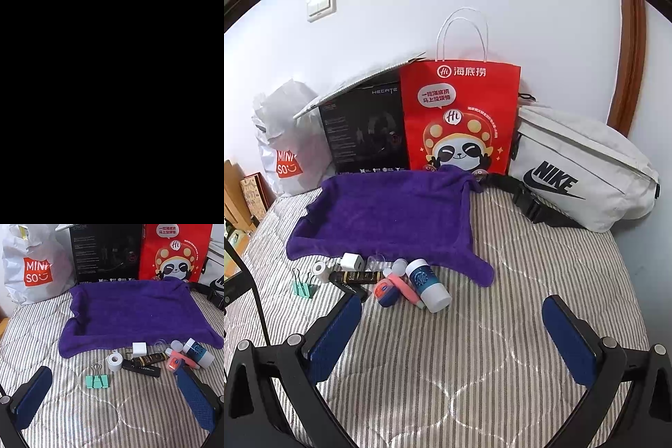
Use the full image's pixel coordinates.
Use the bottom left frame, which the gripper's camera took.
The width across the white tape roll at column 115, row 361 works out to 1.1 inches.
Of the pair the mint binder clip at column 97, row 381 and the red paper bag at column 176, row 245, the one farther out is the red paper bag.
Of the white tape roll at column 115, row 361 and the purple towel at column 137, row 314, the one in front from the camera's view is the white tape roll.
